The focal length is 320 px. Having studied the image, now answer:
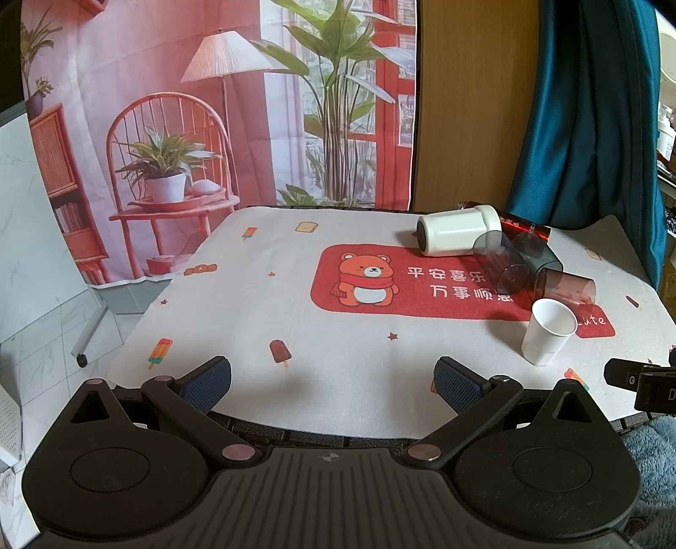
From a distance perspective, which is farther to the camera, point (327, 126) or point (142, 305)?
point (142, 305)

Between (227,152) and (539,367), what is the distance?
820 millimetres

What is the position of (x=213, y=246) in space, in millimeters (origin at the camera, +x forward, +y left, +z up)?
(564, 221, 70)

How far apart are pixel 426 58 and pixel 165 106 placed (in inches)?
26.30

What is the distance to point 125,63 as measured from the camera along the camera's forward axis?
53.5cm

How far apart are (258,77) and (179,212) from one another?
1.451 ft

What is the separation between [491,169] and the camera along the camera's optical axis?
2.108 feet

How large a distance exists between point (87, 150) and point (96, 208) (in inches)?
7.79

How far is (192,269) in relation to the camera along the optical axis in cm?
50.0

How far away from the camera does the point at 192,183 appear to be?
2.586 feet

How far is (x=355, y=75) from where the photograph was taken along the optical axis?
25.59 inches

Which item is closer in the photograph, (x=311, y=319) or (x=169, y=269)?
(x=311, y=319)

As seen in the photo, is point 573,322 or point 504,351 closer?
point 573,322

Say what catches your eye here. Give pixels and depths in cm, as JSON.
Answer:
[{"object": "red bear panel", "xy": [368, 281], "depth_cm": 46.7}, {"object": "printed backdrop", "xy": [211, 106], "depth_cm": 66.4}]

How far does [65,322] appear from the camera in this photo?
3.497 ft

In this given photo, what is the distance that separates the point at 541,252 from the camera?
1.403 feet

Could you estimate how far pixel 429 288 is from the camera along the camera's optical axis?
453 millimetres

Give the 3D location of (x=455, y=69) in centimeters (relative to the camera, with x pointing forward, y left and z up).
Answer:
(57.0, -28.8, 49.9)
